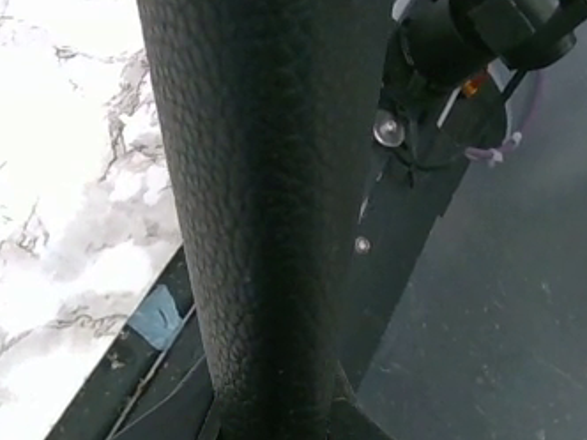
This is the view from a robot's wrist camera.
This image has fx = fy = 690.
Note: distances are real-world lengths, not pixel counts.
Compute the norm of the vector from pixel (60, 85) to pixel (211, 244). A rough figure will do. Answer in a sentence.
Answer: Measured point to point, pixel (60, 85) and pixel (211, 244) are 39 cm apart.
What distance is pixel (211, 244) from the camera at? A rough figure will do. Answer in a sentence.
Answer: The camera sees pixel (211, 244) at a depth of 6 cm.
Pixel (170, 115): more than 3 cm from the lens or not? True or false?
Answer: true
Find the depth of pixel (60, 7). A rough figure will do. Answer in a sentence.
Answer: Pixel (60, 7) sits 43 cm from the camera.
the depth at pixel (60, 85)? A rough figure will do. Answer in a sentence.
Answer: Judging by eye, pixel (60, 85) is 42 cm from the camera.
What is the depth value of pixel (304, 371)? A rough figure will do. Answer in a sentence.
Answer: In this image, the depth of pixel (304, 371) is roughly 7 cm.
